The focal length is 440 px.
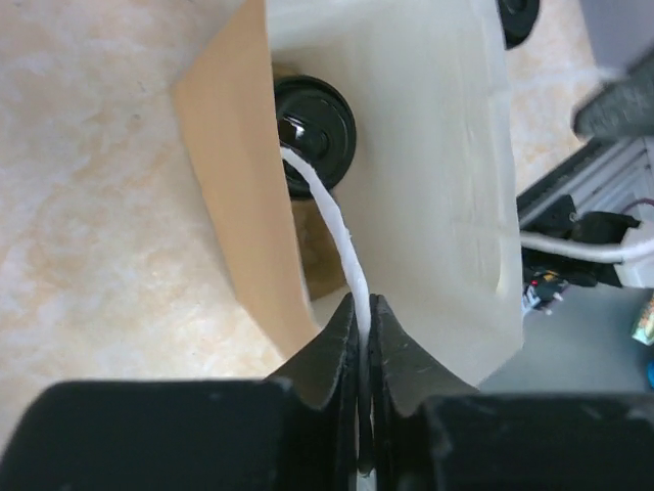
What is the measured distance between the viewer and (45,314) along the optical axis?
392 millimetres

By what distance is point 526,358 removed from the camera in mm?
640

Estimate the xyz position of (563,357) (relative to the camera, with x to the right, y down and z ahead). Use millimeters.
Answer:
(380, 180, 676)

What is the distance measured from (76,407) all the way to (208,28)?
1.467ft

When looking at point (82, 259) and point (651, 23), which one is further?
point (651, 23)

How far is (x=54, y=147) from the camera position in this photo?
0.381 m

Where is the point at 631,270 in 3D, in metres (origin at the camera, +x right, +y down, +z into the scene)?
(0.332, 0.027, 0.452)

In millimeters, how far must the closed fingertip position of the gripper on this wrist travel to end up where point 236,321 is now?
334

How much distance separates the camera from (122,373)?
421mm

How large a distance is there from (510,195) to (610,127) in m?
0.069

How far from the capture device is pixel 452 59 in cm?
25.6

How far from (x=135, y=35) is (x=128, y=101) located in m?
0.057

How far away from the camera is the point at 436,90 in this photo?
0.274 metres

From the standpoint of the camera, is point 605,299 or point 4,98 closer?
point 4,98

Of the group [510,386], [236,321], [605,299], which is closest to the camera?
[510,386]

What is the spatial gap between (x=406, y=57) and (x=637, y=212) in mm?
662

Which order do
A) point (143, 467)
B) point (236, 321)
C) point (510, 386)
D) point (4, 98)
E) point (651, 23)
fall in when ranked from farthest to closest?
point (651, 23) > point (236, 321) > point (4, 98) > point (510, 386) > point (143, 467)

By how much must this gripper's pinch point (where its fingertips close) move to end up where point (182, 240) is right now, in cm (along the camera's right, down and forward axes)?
(-14.8, -2.4, 28.1)

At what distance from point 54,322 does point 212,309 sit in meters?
0.130

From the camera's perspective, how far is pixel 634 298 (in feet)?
2.432

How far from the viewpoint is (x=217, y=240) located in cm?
44.3

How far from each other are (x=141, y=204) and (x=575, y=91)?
2.013 ft

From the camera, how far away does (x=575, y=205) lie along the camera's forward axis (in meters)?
0.654

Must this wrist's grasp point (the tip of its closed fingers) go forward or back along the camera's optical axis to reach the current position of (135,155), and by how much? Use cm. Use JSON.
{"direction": "forward", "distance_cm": 25.7}

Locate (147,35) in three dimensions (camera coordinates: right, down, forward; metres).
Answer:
(-0.156, -0.184, 0.398)

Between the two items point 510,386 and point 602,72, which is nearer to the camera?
point 510,386

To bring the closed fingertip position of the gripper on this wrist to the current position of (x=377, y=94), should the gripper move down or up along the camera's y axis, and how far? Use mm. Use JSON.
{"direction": "up", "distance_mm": 129}
